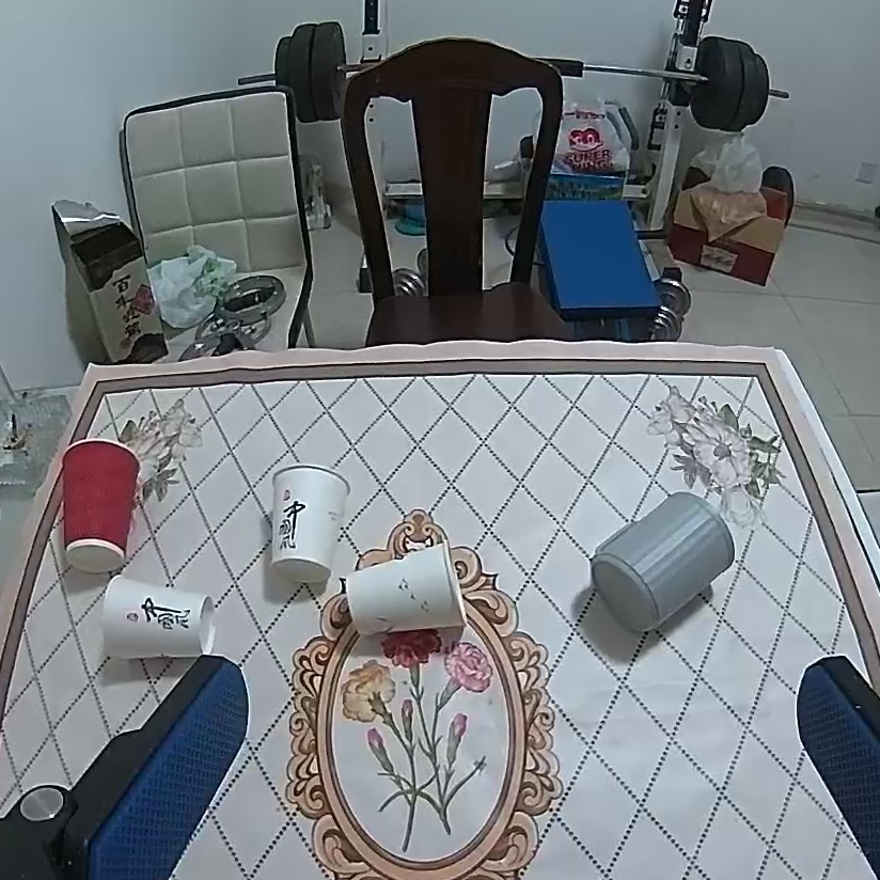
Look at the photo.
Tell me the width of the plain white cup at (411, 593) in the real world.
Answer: 5.6 cm
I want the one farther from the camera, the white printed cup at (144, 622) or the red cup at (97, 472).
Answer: the red cup
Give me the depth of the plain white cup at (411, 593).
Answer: 50.4 cm
